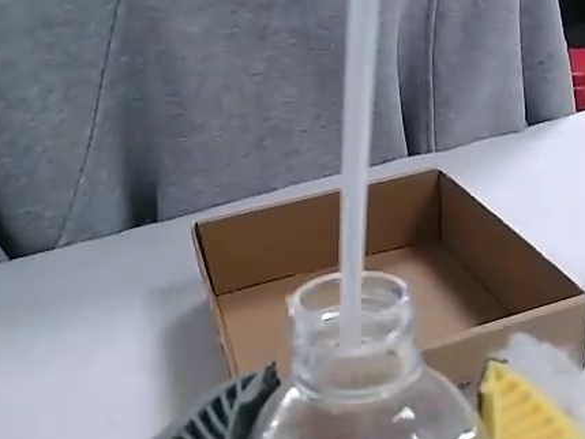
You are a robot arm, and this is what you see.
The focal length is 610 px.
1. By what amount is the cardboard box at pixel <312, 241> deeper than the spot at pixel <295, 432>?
~11.4 inches
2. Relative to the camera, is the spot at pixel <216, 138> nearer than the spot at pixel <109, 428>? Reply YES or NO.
NO
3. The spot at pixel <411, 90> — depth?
~19.8 inches
